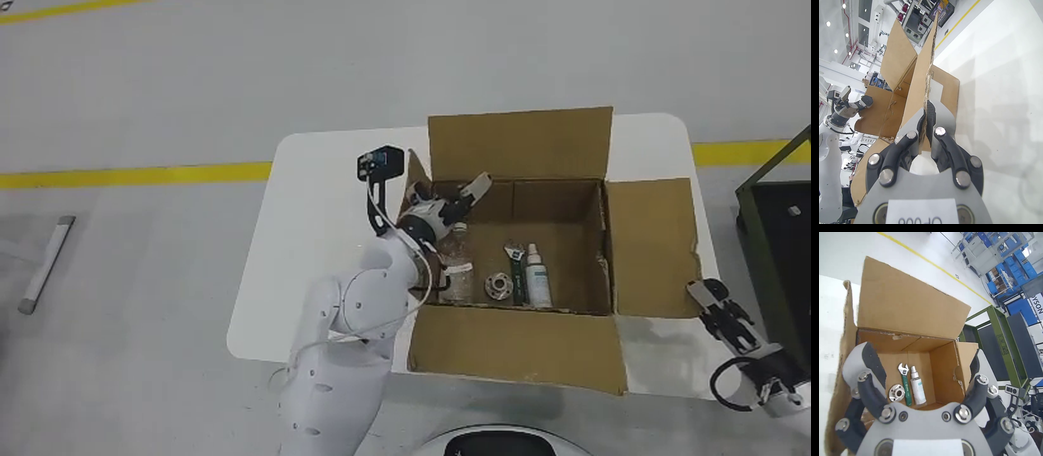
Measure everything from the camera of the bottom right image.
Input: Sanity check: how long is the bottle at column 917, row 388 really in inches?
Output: It measures roughly 5.2 in.
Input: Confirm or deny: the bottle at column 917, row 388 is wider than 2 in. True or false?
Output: False.
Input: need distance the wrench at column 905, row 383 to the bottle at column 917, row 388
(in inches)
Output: The distance is about 1.8 in.
